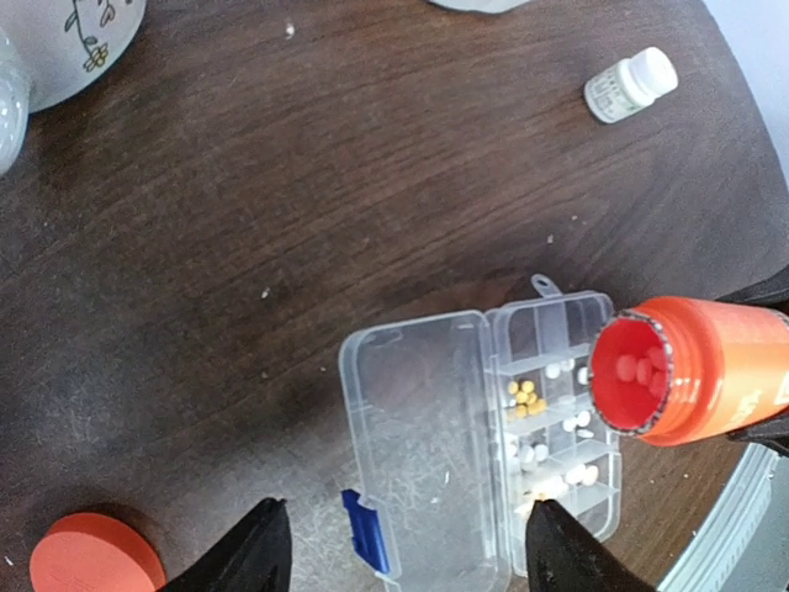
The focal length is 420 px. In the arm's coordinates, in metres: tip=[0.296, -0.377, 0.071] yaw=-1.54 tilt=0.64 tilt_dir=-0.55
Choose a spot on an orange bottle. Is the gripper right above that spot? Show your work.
Orange bottle: pixel (686, 370)
Going straight down, the gripper lands at: (381, 495)
Offset right in the image ≈ 0.076 m
Offset up in the image ≈ 0.036 m
Image right, in the arm's axes = (cos(yaw), sin(yaw)) = (cos(-1.54), sin(-1.54)) = (0.031, -1.000)
Image up, in the arm's axes = (-sin(yaw), cos(yaw)) = (1.000, 0.031)
Move = offset right × image right + offset up × image up = 0.076 × (0.031, -1.000) + 0.036 × (1.000, 0.031) = (0.038, -0.075) m
Goal = tip + move = (0.296, -0.377) + (0.038, -0.075) = (0.334, -0.452) m
Distance to move = √(0.038² + (-0.075)²) = 0.084 m
Lined up (within 0.02 m)? 0.084 ≥ 0.02, so no
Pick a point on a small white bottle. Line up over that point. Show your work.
Small white bottle: pixel (629, 86)
Going straight down, the gripper lands at: (381, 495)
Offset right in the image ≈ 0.134 m
Offset up in the image ≈ 0.178 m
Image right, in the arm's axes = (cos(yaw), sin(yaw)) = (cos(-1.54), sin(-1.54)) = (0.031, -1.000)
Image up, in the arm's axes = (-sin(yaw), cos(yaw)) = (1.000, 0.031)
Move = offset right × image right + offset up × image up = 0.134 × (0.031, -1.000) + 0.178 × (1.000, 0.031) = (0.182, -0.128) m
Goal = tip + move = (0.296, -0.377) + (0.182, -0.128) = (0.478, -0.505) m
Distance to move = √(0.182² + (-0.128)²) = 0.223 m
Lined up before the move (within 0.02 m)? 0.223 ≥ 0.02, so no
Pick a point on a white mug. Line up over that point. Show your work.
White mug: pixel (94, 30)
Going straight down, the gripper lands at: (381, 495)
Offset right in the image ≈ -0.104 m
Offset up in the image ≈ 0.143 m
Image right, in the arm's axes = (cos(yaw), sin(yaw)) = (cos(-1.54), sin(-1.54)) = (0.031, -1.000)
Image up, in the arm's axes = (-sin(yaw), cos(yaw)) = (1.000, 0.031)
Move = offset right × image right + offset up × image up = -0.104 × (0.031, -1.000) + 0.143 × (1.000, 0.031) = (0.140, 0.108) m
Goal = tip + move = (0.296, -0.377) + (0.140, 0.108) = (0.436, -0.269) m
Distance to move = √(0.140² + 0.108²) = 0.177 m
Lined up before the move (within 0.02 m)? 0.177 ≥ 0.02, so no
